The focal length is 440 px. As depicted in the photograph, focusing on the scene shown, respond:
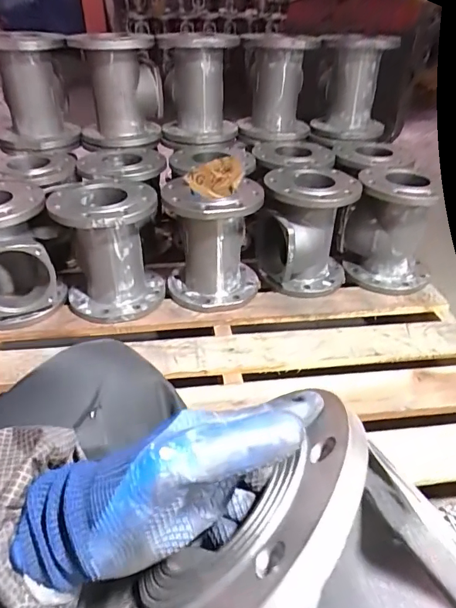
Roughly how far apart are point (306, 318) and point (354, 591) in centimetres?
78.1

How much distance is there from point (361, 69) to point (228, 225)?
581 mm

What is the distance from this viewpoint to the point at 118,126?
1191mm

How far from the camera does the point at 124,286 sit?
0.980 meters

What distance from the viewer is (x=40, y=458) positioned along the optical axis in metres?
0.233

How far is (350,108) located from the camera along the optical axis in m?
1.204

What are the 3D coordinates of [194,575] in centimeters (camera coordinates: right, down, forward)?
(-2.0, 15.8, 25.7)

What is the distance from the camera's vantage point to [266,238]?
102.5 cm

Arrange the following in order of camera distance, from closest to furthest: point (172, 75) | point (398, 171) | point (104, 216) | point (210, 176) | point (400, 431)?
point (400, 431) → point (104, 216) → point (210, 176) → point (398, 171) → point (172, 75)

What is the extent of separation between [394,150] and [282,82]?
13.43 inches

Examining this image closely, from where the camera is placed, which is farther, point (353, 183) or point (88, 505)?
point (353, 183)

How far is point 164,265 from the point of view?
45.95 inches

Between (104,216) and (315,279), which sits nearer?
(104,216)

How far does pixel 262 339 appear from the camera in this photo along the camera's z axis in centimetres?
91.8

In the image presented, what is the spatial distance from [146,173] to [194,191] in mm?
152

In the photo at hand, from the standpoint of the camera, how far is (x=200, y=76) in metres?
1.154

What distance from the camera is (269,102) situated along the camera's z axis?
119.5 centimetres

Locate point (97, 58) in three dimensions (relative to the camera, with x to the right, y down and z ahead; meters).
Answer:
(-0.318, -0.597, 1.077)

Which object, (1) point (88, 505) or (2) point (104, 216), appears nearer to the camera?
(1) point (88, 505)

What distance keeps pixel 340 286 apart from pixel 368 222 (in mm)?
160

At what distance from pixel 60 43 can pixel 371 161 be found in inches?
30.94

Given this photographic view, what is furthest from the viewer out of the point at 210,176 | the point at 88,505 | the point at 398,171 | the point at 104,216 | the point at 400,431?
the point at 398,171

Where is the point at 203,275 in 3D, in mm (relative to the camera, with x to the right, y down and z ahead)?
(-56, -66, 1030)
